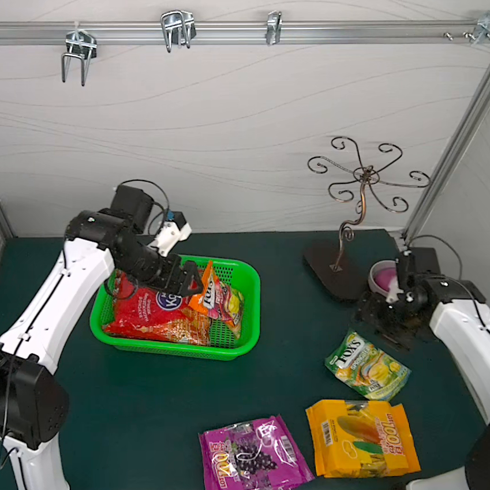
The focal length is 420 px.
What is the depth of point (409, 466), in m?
0.78
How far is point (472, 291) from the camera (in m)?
0.60
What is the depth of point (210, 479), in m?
0.78
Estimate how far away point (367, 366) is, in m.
0.94
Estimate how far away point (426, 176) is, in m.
0.90
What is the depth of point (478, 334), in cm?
53.8
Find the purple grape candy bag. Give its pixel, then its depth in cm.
(253, 462), 78.5 cm
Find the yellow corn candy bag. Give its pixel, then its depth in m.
(353, 438), 0.810 m
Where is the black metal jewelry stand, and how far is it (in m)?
(330, 262), 1.133 m
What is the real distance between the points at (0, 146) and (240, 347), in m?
0.76
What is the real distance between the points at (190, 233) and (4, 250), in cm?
70.6
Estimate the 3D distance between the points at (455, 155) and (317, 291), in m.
0.47
